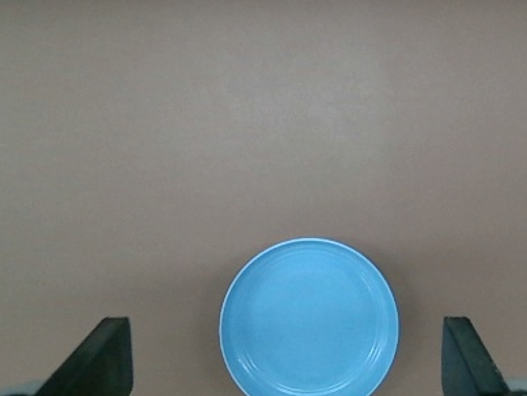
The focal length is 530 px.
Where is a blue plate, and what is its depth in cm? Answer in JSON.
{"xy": [310, 319], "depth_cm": 60.0}
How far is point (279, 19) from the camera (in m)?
0.623
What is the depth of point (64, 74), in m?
0.609
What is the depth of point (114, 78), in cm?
61.1
